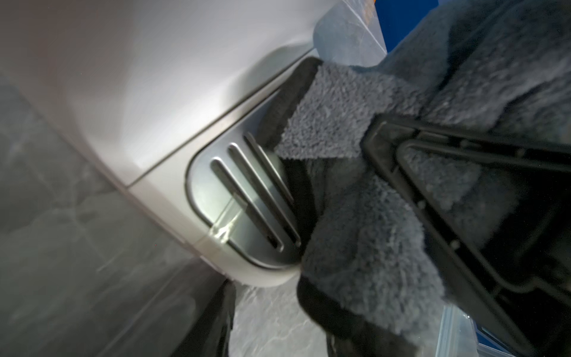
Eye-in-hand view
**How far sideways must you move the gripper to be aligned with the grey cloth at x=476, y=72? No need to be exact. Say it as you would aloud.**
right by sixty-five millimetres

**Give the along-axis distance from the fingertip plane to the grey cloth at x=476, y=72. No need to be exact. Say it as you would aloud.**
ten millimetres

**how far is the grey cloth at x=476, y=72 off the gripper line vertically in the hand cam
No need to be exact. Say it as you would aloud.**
up by eighty-seven millimetres

